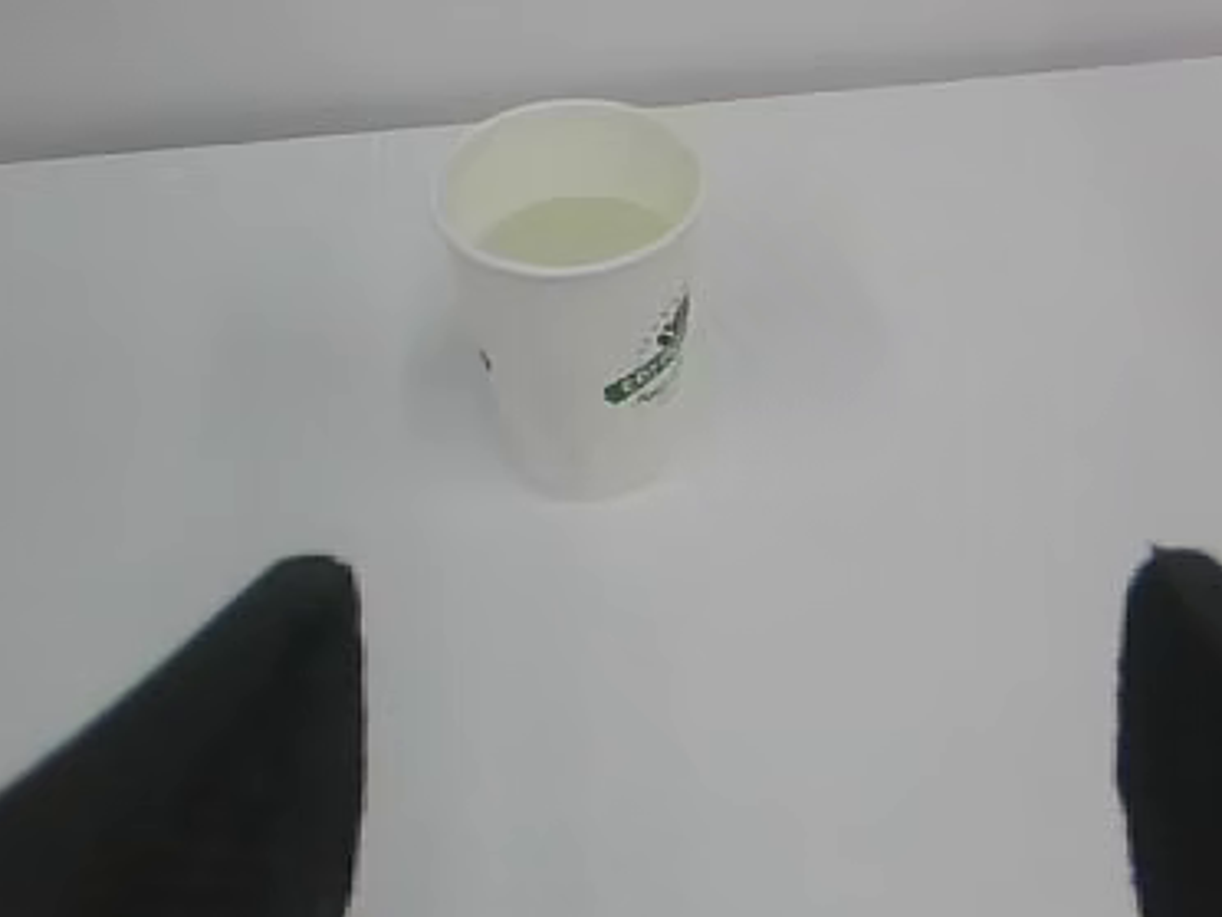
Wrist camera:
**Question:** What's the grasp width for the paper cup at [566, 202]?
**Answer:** 6.8 cm

